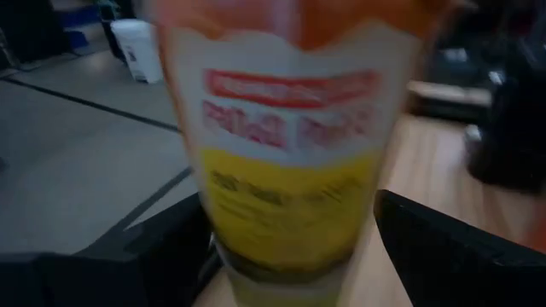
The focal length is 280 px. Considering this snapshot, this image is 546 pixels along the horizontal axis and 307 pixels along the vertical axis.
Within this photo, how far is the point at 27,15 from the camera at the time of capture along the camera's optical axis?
3.552 meters

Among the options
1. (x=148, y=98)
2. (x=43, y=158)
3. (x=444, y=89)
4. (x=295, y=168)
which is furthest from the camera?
(x=148, y=98)

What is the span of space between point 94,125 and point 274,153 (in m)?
2.873

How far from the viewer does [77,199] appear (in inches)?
65.42

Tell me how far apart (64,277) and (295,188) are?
0.047 m

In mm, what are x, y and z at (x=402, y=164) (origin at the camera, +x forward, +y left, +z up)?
(429, -198, -12)

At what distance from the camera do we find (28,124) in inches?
97.56

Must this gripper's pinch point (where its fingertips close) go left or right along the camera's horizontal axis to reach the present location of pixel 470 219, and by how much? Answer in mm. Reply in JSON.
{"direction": "right", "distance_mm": 226}

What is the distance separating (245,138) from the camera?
6.3cm

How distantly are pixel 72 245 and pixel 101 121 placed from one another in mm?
1446

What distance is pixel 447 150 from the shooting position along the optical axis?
45.4 centimetres

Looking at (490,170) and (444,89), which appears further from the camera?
(444,89)

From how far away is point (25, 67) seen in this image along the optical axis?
3.780 m

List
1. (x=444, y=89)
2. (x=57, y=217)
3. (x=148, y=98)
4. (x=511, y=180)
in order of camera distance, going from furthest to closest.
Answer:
(x=148, y=98), (x=57, y=217), (x=444, y=89), (x=511, y=180)

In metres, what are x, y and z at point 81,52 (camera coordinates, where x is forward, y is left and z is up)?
(4.316, 3.056, 1.642)

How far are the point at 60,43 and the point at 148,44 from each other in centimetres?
190.7

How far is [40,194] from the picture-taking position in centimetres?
171.4

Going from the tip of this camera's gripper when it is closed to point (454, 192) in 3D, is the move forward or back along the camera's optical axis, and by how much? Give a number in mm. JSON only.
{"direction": "forward", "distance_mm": 261}

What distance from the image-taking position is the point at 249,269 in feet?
0.284

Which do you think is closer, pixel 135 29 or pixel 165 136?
pixel 165 136

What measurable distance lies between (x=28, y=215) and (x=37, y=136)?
1.049 meters

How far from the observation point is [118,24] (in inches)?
119.87

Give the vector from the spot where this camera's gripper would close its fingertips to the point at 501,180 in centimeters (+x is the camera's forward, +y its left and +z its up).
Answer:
(25.7, -29.3, -1.3)

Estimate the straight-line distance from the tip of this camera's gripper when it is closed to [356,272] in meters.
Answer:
0.209

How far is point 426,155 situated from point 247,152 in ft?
1.489

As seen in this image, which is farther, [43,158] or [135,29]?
[135,29]

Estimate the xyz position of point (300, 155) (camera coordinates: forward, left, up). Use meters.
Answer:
(0.064, -0.006, 0.000)
